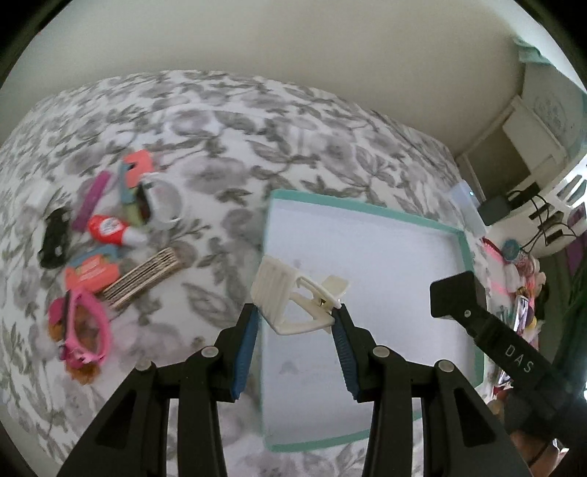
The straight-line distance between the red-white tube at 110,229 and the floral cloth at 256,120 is 222 millimetres.
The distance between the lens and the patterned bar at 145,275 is 162 millimetres.
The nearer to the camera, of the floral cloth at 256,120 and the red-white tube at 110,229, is the red-white tube.
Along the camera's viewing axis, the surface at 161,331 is 162 millimetres out.
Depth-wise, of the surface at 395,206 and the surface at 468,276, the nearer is the surface at 468,276.
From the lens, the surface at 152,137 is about 228 millimetres away.
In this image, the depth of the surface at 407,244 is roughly 259 millimetres.
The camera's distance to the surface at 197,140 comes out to 244 millimetres.
